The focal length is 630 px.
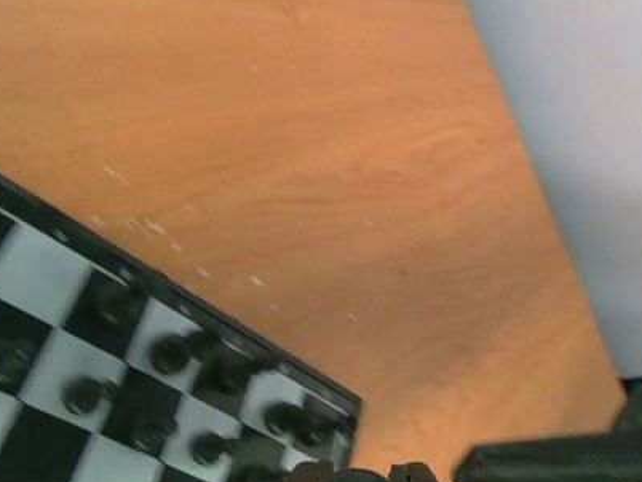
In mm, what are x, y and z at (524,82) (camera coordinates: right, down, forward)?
(236, -184, 721)

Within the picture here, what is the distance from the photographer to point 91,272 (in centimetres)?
27.0

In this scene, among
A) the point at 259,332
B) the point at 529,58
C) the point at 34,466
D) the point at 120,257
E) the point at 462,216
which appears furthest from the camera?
the point at 529,58

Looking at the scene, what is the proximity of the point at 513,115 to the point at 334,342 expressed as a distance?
468 millimetres

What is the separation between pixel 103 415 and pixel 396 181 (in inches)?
11.69

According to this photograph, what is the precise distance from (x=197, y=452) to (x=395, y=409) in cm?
16.4

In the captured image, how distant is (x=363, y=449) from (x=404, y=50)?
35.3 cm

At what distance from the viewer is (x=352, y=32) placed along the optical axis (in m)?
0.505

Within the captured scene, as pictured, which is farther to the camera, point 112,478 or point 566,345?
point 566,345

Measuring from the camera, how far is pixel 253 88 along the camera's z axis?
1.324ft

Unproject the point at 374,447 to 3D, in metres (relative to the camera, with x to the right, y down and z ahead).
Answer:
(0.033, 0.126, 0.374)

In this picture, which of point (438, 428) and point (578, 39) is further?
point (578, 39)

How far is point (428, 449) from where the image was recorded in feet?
1.343

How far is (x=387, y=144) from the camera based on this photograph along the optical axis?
48.9 centimetres

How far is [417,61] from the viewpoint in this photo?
568 millimetres

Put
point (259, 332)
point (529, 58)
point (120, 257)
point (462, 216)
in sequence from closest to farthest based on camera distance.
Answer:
point (120, 257)
point (259, 332)
point (462, 216)
point (529, 58)

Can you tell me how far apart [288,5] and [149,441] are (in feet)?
1.065

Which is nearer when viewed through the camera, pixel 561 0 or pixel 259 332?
pixel 259 332

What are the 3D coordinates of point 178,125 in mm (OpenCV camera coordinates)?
(-78, -63, 352)

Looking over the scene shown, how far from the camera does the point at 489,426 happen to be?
466mm

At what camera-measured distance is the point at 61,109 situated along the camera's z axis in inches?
12.02

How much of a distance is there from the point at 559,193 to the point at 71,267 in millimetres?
598

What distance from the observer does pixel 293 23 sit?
0.456 meters
